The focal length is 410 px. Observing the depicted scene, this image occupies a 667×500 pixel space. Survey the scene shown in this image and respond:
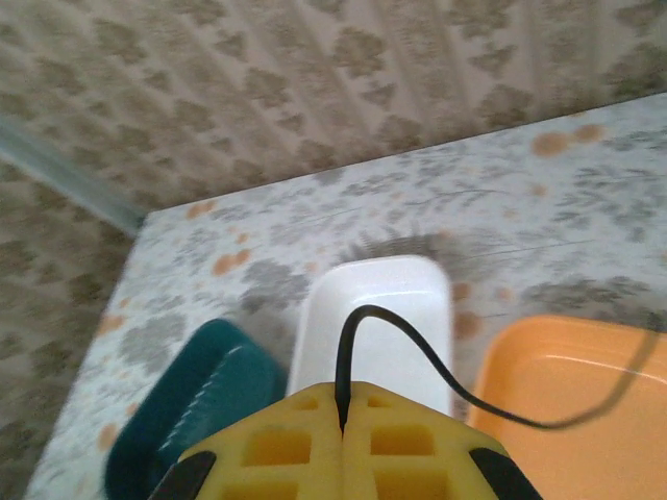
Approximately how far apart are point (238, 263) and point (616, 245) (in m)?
0.501

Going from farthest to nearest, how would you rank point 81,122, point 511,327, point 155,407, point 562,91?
point 81,122, point 155,407, point 562,91, point 511,327

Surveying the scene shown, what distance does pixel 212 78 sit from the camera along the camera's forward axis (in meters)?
0.551

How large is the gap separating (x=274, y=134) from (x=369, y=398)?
0.592 meters

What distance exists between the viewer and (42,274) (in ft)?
2.459

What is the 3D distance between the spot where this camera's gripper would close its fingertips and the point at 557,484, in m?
0.327

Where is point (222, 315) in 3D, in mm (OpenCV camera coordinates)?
(-170, 98, 608)

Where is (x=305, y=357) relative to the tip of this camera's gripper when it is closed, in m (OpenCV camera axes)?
(-0.034, 0.081, 0.347)

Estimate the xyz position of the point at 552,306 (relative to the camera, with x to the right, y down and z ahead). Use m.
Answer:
(0.210, 0.055, 0.392)

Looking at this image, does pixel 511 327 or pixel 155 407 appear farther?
pixel 155 407

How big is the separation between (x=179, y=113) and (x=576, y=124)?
0.545 metres

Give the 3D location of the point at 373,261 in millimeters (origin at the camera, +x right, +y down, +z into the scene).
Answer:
(40, 13, 445)

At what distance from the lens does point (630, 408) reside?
322 millimetres

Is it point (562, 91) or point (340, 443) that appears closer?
point (340, 443)

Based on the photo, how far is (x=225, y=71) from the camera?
53.7 cm

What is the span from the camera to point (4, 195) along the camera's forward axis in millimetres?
712

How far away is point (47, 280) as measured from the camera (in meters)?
0.757

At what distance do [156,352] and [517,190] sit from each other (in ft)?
1.871

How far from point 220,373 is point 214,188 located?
1.236ft

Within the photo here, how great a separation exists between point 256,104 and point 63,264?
52.2 cm

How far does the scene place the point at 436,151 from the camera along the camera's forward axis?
0.560 meters

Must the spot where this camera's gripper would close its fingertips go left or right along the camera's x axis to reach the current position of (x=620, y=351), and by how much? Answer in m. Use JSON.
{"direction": "right", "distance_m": 0.226}

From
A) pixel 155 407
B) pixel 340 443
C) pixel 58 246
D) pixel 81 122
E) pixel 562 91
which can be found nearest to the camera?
pixel 340 443

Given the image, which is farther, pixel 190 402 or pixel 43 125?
pixel 43 125

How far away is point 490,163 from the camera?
1.668ft

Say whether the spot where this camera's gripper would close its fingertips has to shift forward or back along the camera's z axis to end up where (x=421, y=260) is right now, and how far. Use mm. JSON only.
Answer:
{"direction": "forward", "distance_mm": 323}

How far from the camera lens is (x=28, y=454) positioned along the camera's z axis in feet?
2.304
